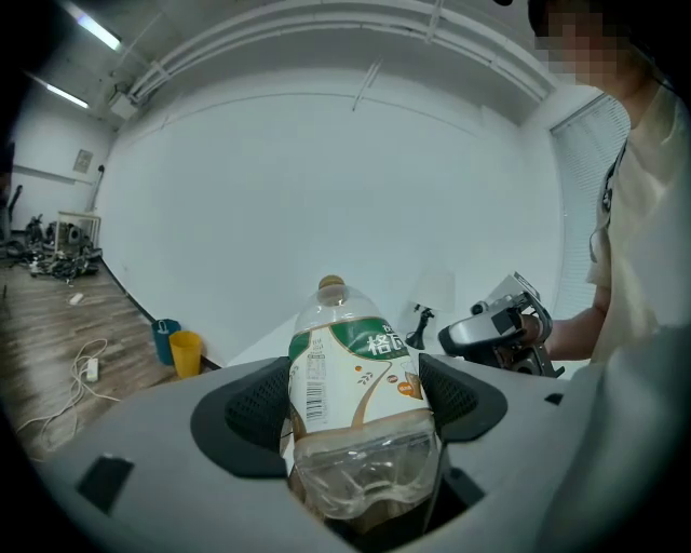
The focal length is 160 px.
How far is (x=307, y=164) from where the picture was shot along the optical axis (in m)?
0.86

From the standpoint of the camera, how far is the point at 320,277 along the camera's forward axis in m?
0.88

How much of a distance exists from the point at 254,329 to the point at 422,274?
101.5cm

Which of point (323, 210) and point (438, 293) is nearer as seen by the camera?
point (438, 293)

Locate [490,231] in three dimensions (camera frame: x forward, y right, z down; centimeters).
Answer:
(79.6, 82.7, -27.4)

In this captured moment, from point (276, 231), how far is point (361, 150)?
27.38 inches

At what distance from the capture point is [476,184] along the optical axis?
792 mm

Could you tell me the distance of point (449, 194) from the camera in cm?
81.1

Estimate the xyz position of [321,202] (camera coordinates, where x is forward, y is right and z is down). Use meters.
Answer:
(0.862, -0.177, -0.419)

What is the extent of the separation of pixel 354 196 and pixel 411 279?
55.1 centimetres

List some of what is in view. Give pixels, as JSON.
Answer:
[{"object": "bottle", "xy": [356, 379]}]

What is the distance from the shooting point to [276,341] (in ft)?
2.96

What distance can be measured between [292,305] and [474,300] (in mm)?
1054

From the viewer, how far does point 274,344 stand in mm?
904

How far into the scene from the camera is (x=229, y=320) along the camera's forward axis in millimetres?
924

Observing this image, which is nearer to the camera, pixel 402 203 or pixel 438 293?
pixel 438 293

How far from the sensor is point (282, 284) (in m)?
0.89
